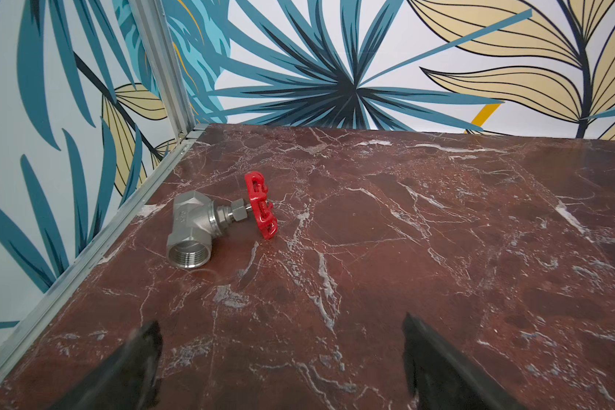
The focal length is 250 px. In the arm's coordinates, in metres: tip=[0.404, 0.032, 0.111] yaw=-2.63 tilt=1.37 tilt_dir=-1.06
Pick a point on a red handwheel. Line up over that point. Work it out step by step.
Red handwheel: pixel (258, 188)
Spot straight below the gripper: (284, 404)
Offset right in the picture ≈ -0.022 m
Offset up in the picture ≈ 0.132 m
Picture right, in the arm's axes = (cos(yaw), sin(yaw)) = (cos(-2.63), sin(-2.63)) = (-0.872, -0.490)
Picture up, in the arm's axes = (-sin(yaw), cos(yaw)) = (0.490, -0.872)
Move = offset right · picture right + offset up · picture up = -0.022 · (-0.872, -0.490) + 0.132 · (0.490, -0.872) = (0.084, -0.104) m
New position = tip + move = (0.404, 0.032) + (0.084, -0.104) = (0.488, -0.072) m
Length of the move = √(0.084² + (-0.104)²) = 0.134 m
Lined up to begin with (within 0.02 m)? 0.134 ≥ 0.02, so no
